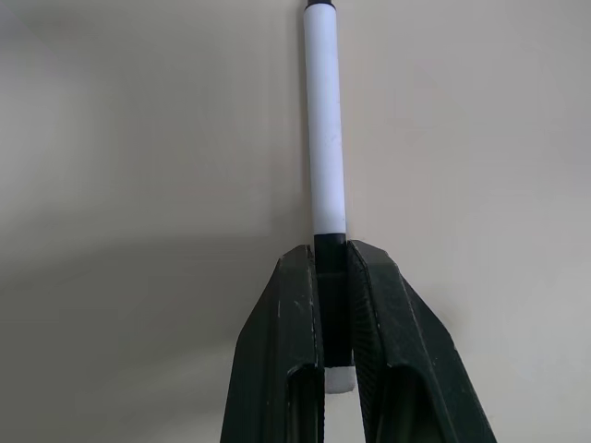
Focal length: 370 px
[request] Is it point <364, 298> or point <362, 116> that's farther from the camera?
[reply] Point <362, 116>.
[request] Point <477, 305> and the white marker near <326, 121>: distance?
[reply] 7.1 centimeters.
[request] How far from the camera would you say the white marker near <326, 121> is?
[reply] 10.1 centimeters.
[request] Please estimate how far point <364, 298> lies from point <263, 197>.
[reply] 4.7 centimeters.
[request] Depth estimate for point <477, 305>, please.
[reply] 11.0 centimeters.
